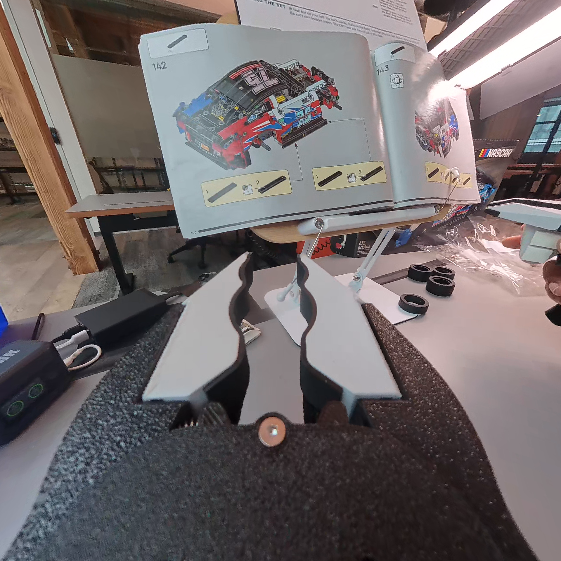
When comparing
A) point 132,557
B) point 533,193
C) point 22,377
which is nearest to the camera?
point 132,557

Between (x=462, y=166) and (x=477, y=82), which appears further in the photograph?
(x=477, y=82)

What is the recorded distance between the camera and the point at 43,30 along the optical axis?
2.360 metres

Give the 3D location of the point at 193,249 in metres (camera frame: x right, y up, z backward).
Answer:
(-0.962, 0.345, -2.612)

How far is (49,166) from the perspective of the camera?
66.54 inches

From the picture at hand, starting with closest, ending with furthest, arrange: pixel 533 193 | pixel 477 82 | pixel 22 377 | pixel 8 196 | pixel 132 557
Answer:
pixel 132 557, pixel 22 377, pixel 477 82, pixel 533 193, pixel 8 196

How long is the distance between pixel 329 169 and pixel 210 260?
7.275ft

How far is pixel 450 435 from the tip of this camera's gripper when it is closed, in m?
0.117

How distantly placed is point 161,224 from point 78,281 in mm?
1043

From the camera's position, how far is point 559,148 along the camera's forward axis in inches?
157.90

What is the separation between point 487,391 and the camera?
25.7cm

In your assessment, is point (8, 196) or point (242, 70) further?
point (8, 196)

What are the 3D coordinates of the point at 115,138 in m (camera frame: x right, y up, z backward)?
(-2.027, 1.751, -2.893)

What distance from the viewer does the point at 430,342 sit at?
0.326 metres

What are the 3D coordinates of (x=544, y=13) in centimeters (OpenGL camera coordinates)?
(32.4, 32.8, -28.9)

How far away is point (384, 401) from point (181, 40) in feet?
1.061

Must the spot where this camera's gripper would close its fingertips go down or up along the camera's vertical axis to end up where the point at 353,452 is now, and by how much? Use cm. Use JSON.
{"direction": "down", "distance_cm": 5.0}

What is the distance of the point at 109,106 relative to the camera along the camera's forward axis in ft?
9.022

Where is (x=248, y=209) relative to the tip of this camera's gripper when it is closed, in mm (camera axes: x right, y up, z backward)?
(-32, 57, -84)

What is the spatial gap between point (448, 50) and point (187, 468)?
653mm

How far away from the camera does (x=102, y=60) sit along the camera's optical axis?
2.884 metres

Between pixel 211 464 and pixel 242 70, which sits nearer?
pixel 211 464

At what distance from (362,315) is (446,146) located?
0.383 metres

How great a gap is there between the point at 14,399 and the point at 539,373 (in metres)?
0.547

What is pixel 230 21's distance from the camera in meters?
0.234

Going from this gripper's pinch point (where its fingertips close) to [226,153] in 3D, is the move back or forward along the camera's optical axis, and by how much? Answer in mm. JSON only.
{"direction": "forward", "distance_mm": 78}

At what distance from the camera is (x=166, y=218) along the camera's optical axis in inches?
60.78
